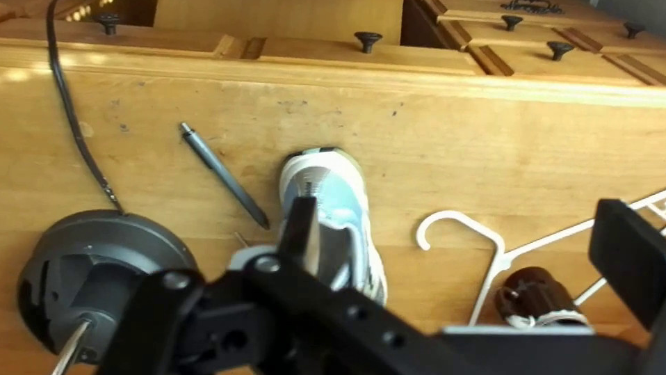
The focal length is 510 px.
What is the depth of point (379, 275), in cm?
47.7
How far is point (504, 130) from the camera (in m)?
0.504
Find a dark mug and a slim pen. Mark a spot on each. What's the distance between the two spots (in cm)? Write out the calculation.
Dark mug: at (534, 296), depth ≈ 53.9 cm
Slim pen: at (224, 172), depth ≈ 50.1 cm
Difference in the image plane ≈ 34.3 cm
Depth difference = 53.9 − 50.1 = 3.8 cm
Total distance = √(difference in the image plane² + depth difference²) = √(34.3² + 3.8²) = 34.5 cm
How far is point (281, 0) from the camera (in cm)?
77.5
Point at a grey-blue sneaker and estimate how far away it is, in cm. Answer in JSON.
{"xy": [325, 177], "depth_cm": 45.4}
